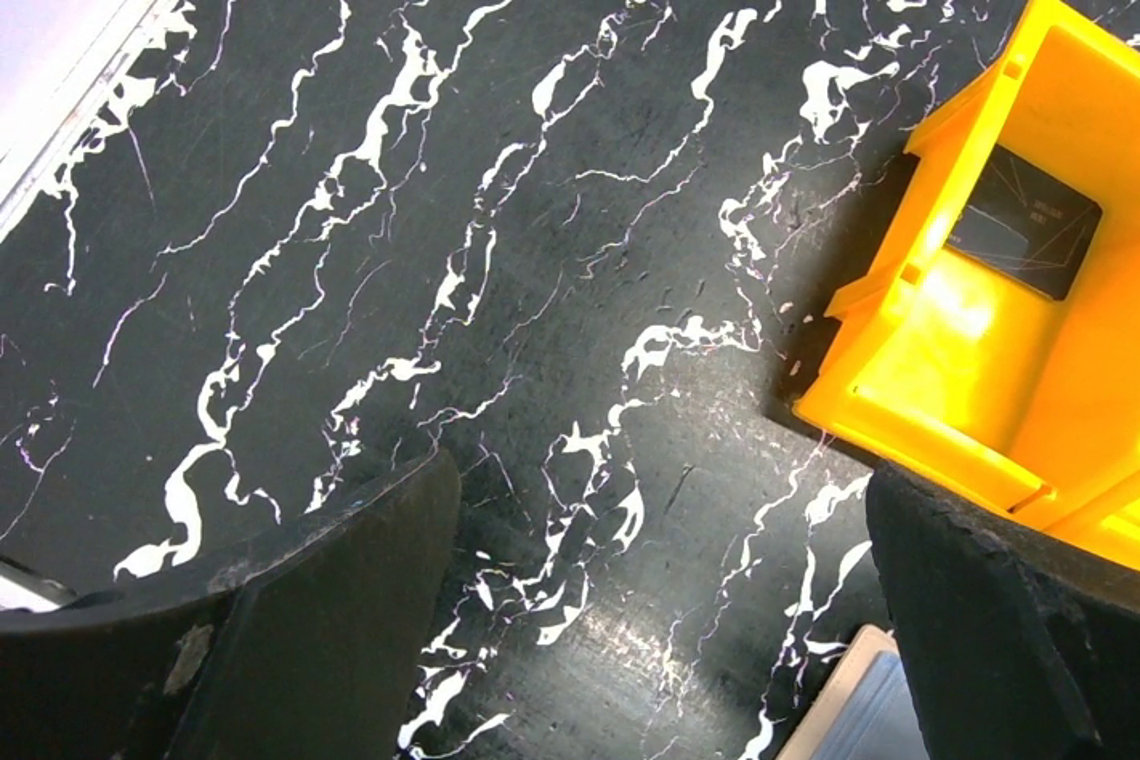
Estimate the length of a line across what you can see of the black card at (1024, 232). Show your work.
Real size ≈ 5.5 cm
Opposite edges: (1004, 274), (1052, 176)
Size in the image = √((1052 − 1004)² + (274 − 176)²) = 109 px
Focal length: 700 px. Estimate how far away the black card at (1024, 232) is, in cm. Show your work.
Distance = focal length × real size / size in the image = 700 × 5.5 / 109 = 35.3 cm
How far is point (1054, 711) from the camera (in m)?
0.08
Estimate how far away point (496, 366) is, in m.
0.30
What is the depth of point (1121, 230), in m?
0.33
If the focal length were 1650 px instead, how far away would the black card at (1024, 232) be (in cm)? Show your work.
Distance = focal length × real size / size in the image = 1650 × 5.5 / 109 = 83.3 cm
